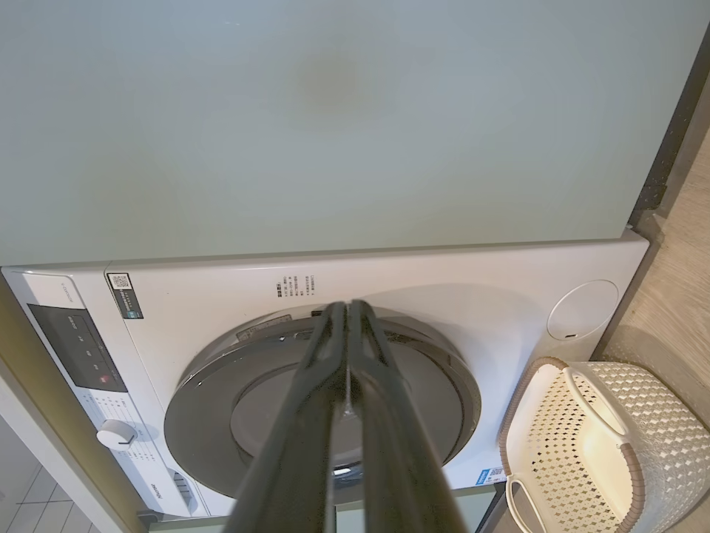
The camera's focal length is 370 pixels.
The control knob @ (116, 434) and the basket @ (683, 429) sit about 73.0 cm from each other.
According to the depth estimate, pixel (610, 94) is 34.8 cm from the camera.
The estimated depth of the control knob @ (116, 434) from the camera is 50.3 cm.
